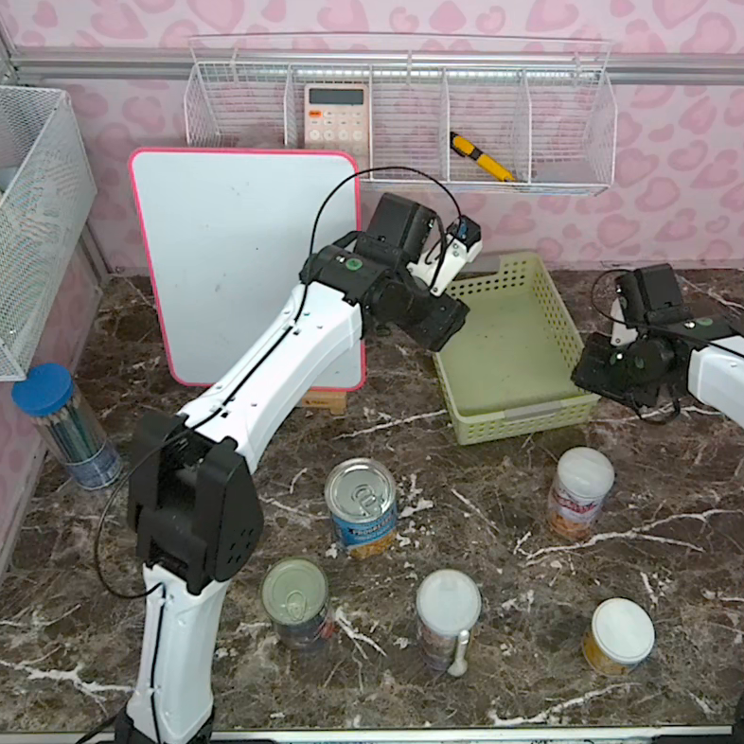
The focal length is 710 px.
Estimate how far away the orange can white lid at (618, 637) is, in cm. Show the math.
True size: about 8.0 cm
Edge pixels: (581, 637), (655, 637)
Size in the image = 655 - 581 = 74 px
Distance = focal length * true size / size in the image = 710 * 8.0 / 74 = 76.8 cm
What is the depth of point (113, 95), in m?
1.030
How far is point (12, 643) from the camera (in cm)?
84.8
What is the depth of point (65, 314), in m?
1.180
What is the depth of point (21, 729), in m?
0.788
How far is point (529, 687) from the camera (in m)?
0.810
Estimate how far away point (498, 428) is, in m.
0.984
